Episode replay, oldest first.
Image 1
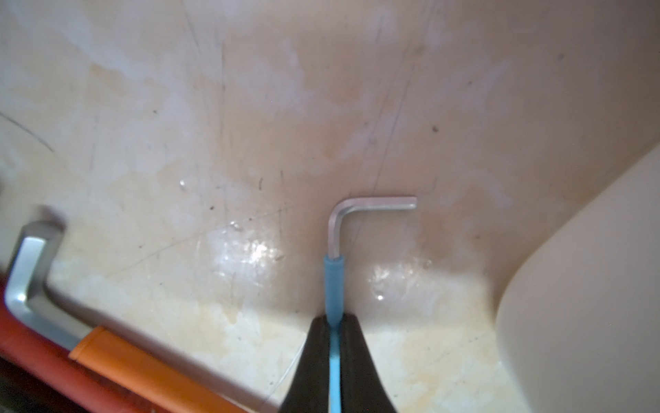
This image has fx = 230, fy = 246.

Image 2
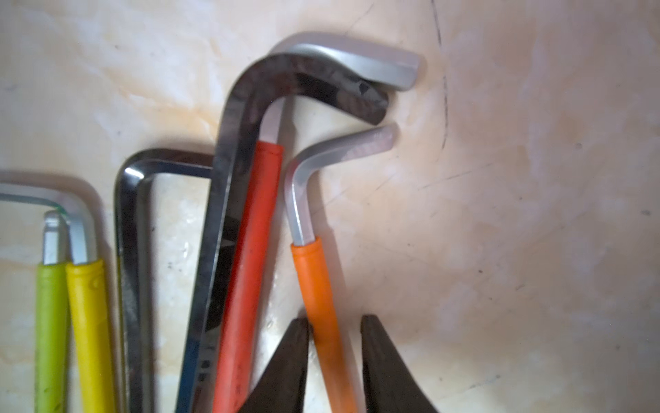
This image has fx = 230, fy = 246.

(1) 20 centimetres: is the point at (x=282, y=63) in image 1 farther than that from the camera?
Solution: no
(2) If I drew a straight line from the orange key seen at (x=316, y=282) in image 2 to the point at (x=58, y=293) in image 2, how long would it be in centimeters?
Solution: 10 centimetres
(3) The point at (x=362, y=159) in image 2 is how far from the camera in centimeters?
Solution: 9 centimetres
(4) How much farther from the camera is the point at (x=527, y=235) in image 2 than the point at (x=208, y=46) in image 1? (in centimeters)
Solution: 3 centimetres
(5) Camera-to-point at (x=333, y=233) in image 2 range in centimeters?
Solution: 9 centimetres
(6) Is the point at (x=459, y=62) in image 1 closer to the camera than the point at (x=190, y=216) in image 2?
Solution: yes
